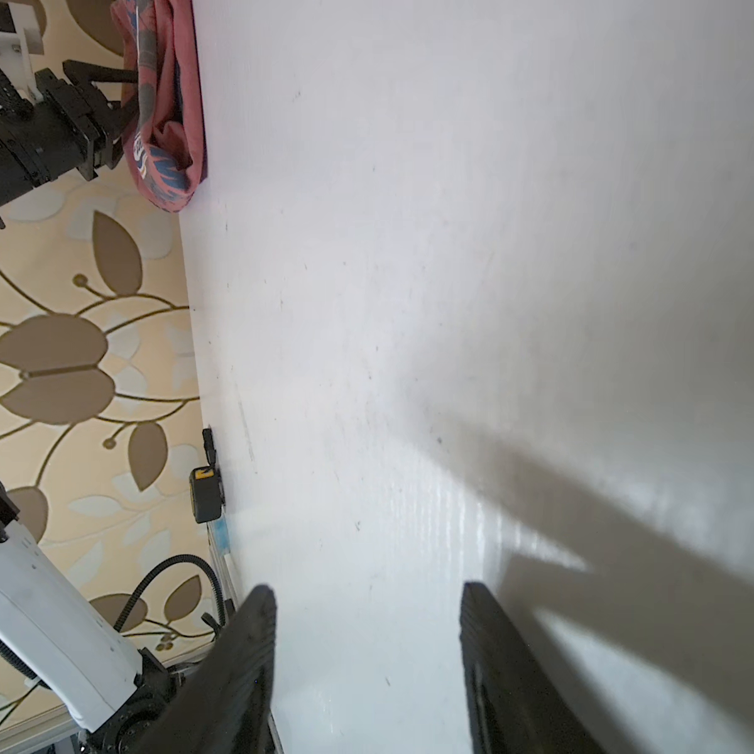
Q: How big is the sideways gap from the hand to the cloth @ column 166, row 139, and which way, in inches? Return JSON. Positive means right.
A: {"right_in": -6.0}
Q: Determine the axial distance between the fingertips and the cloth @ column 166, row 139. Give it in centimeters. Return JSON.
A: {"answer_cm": 30.9}
